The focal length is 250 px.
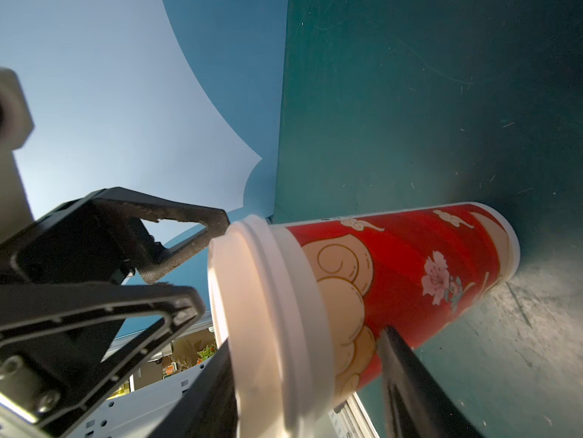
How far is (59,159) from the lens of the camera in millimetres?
464

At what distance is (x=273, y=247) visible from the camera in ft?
0.288

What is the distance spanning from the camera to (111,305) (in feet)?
0.329

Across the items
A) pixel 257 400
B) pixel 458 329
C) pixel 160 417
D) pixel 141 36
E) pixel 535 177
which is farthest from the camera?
pixel 141 36

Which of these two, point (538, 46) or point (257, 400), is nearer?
point (257, 400)

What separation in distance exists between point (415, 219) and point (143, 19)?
0.466 metres

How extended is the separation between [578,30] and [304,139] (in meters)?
0.311

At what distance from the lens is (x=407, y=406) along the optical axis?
0.073 metres

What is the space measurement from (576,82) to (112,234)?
0.275m

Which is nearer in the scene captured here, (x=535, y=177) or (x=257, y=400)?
(x=257, y=400)

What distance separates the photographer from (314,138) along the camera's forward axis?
1.214ft

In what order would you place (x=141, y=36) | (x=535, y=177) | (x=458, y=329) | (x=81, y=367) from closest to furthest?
(x=81, y=367)
(x=535, y=177)
(x=458, y=329)
(x=141, y=36)

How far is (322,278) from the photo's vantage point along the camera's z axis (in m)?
0.089

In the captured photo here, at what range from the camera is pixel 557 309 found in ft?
0.456

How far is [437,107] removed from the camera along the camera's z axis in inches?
7.38

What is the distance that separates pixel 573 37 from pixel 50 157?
2.175ft

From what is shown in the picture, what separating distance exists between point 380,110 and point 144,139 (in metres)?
0.434

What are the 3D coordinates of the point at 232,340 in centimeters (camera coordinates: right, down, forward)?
(-1.7, 3.4, 7.7)

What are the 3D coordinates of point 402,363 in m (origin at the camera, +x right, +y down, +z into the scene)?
(0.035, 0.041, 0.076)

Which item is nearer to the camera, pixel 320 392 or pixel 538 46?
pixel 320 392

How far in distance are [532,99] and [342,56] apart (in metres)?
0.203

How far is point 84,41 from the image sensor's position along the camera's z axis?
37.2 cm

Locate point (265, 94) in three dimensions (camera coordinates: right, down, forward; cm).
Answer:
(-4.8, -22.5, 47.6)
